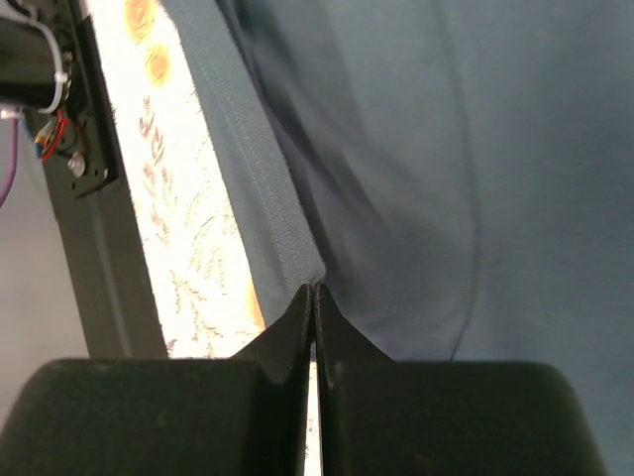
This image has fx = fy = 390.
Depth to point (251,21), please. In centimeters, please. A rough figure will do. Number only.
19

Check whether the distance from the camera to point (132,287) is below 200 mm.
no

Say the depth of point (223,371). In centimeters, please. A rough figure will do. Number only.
3

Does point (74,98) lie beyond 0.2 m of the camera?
yes

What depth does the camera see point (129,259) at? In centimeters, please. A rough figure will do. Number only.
31

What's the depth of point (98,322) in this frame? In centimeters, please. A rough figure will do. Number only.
35

